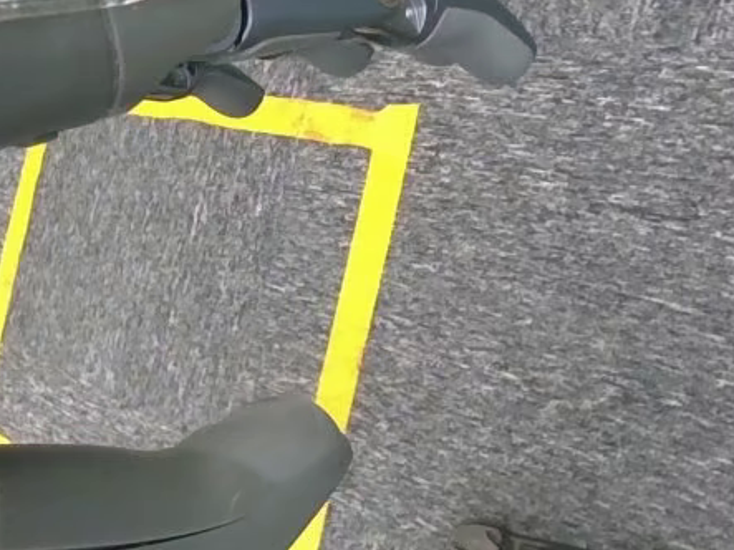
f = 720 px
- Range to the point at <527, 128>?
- about 18.0 inches
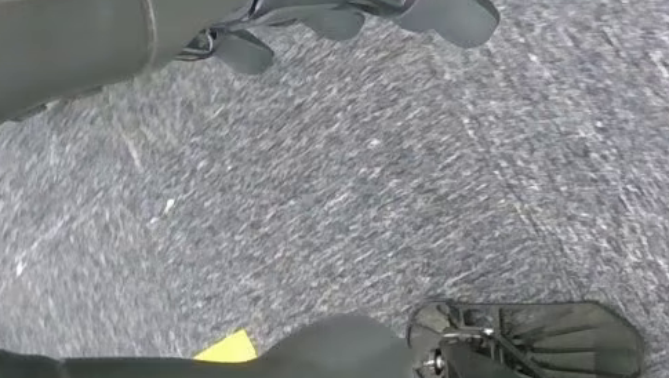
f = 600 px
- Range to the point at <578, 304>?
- about 16.3 inches
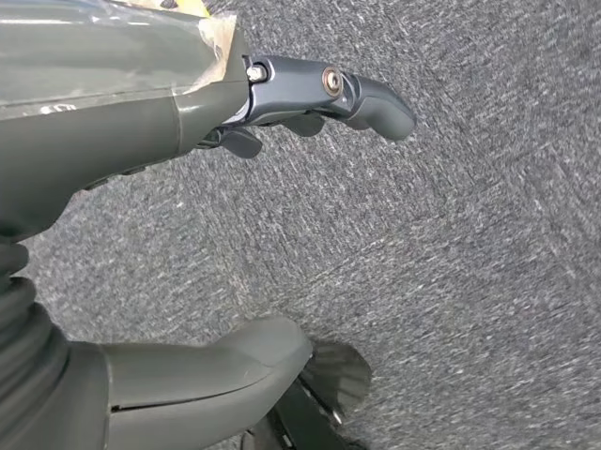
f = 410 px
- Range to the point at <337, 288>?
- about 19.1 inches
